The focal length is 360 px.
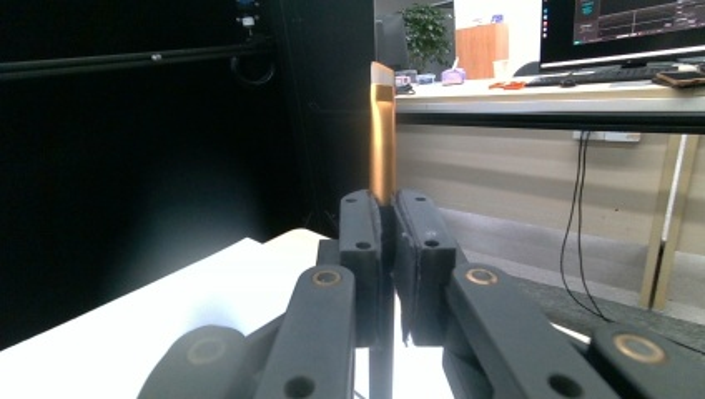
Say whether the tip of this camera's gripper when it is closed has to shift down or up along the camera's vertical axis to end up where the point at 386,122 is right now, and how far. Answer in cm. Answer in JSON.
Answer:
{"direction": "up", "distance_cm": 2.7}

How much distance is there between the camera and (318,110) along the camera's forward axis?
132.1cm

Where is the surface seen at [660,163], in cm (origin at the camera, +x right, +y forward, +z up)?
(90.7, 105.2, 10.2)

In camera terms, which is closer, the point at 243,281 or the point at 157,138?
the point at 243,281

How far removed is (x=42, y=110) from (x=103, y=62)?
0.209 meters

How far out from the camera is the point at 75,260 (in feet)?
3.467

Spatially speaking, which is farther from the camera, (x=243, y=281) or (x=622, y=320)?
(x=622, y=320)

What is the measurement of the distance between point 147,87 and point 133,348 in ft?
3.263

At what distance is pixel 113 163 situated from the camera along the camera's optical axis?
1099 mm

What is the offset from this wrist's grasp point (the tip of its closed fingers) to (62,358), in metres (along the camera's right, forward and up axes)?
(-0.322, 0.275, -0.167)

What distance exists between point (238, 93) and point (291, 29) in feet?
1.006

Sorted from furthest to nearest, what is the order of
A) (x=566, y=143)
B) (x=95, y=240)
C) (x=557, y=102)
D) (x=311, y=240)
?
(x=566, y=143) → (x=95, y=240) → (x=557, y=102) → (x=311, y=240)

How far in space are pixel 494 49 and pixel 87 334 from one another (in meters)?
3.214

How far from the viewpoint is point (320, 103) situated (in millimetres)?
1319

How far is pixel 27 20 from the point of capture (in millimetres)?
940

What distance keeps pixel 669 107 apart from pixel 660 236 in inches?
22.01

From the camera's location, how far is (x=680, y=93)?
0.933m

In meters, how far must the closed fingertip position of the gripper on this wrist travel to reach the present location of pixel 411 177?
1.600

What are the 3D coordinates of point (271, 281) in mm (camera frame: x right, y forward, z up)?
(-104, 470, -109)

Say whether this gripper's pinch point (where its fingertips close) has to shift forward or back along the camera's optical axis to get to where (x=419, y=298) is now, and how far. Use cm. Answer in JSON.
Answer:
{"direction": "back", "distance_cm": 3.6}

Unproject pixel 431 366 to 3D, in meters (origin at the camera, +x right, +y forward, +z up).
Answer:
(0.069, 0.312, -0.146)

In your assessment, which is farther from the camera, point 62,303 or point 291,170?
point 291,170

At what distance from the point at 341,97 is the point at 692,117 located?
3.008 feet

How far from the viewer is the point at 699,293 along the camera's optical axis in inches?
45.80

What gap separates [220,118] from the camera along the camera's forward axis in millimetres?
1306

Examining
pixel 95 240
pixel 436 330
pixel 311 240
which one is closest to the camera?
pixel 436 330

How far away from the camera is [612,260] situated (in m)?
1.296
